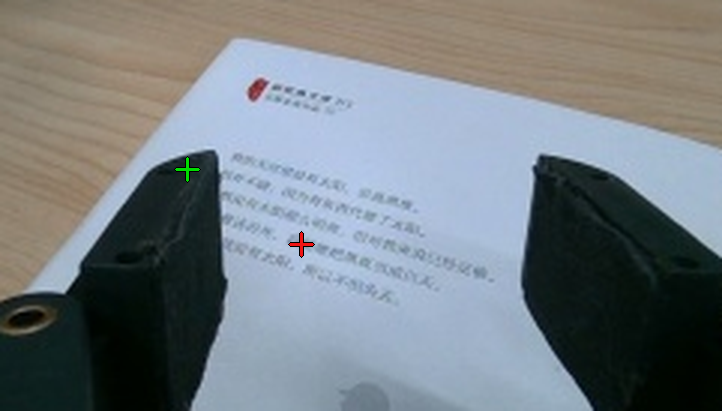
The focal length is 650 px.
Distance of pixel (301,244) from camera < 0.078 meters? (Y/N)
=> N
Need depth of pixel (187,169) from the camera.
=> The camera is 0.093 meters from pixel (187,169).
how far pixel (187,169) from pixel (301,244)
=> It comes to 0.057 meters.
